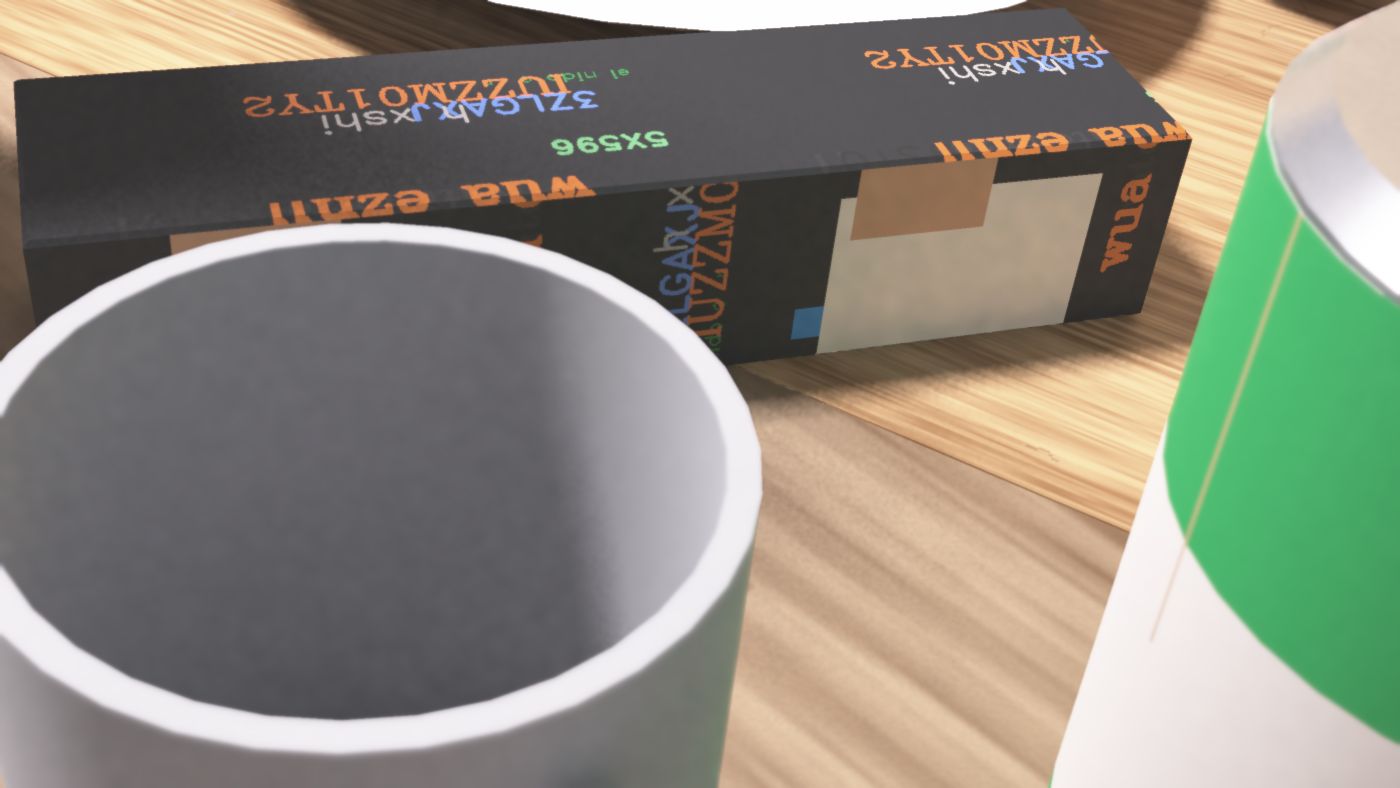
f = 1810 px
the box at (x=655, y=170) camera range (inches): 10.7
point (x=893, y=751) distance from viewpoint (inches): 9.3
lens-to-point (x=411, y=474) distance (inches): 7.9
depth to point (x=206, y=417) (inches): 7.3
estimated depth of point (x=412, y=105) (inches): 11.0
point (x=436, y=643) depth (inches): 8.6
